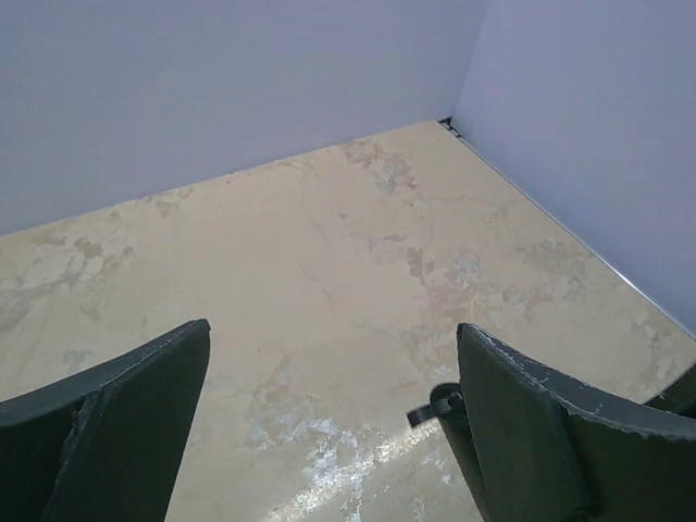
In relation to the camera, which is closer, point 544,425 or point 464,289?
point 544,425

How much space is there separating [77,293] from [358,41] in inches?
22.60

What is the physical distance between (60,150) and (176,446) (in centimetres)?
61.1

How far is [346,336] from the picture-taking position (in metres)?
0.56

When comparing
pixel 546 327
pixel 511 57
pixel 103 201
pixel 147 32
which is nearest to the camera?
pixel 147 32

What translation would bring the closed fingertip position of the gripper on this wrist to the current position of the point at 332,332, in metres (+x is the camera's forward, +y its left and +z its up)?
(0.411, 0.022, -0.065)

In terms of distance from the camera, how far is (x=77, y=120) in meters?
0.56

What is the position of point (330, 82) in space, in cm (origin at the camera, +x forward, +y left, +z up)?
(73.0, 4.3, 31.5)

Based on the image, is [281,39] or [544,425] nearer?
[544,425]

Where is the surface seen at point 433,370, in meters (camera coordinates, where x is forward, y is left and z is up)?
(0.540, -0.100, -0.135)

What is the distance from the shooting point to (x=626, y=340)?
0.60 meters

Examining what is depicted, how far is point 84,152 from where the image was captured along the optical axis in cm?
59.1

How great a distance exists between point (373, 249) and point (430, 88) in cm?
41.2

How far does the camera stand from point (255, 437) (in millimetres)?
464

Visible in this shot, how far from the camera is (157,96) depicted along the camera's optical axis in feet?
1.95

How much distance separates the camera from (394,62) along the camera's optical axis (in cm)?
77.2

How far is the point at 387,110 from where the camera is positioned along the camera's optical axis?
0.84 metres

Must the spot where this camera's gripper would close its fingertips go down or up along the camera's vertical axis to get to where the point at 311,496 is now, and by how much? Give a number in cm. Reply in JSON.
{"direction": "down", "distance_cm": 21.4}

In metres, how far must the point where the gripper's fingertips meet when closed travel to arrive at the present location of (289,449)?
0.36

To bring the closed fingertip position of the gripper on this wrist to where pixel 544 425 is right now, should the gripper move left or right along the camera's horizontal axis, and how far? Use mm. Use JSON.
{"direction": "right", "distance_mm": 45}

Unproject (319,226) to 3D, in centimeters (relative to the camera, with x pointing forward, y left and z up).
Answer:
(67.9, 5.7, 6.0)

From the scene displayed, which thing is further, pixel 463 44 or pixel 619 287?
pixel 463 44

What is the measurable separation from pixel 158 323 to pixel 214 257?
0.12 m

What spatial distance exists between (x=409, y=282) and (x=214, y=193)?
1.156ft

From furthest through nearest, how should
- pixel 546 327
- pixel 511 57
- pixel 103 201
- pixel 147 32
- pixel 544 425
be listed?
pixel 511 57
pixel 103 201
pixel 546 327
pixel 147 32
pixel 544 425

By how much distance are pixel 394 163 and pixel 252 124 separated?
0.880 ft

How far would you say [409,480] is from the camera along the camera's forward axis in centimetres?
45.3
